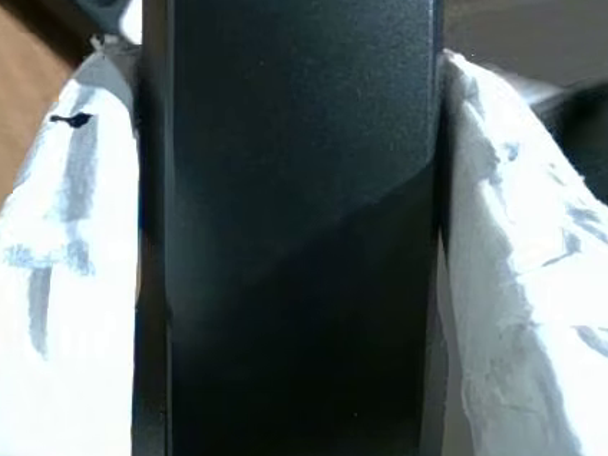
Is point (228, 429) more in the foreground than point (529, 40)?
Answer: Yes.
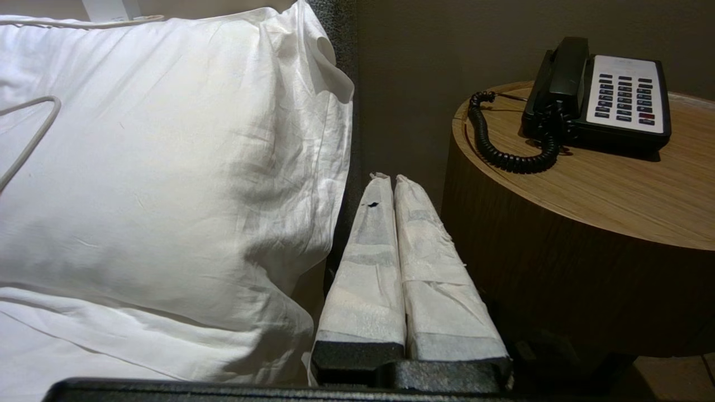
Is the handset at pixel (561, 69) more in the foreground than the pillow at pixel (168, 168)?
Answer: No.
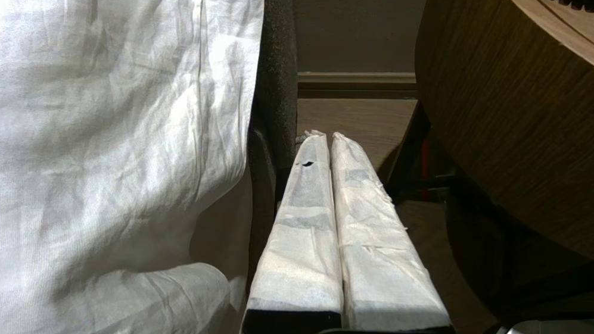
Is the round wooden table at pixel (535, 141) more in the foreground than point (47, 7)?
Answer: No.
